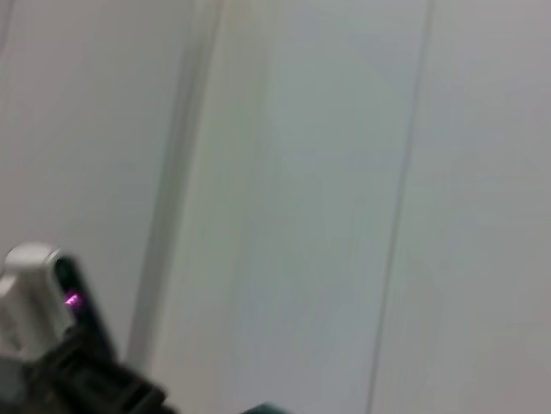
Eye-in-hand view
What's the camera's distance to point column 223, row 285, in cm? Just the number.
83.0
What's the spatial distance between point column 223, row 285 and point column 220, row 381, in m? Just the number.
0.126
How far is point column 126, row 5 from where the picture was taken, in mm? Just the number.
1105
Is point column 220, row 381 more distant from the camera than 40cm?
Yes
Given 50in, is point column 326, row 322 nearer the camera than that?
Yes
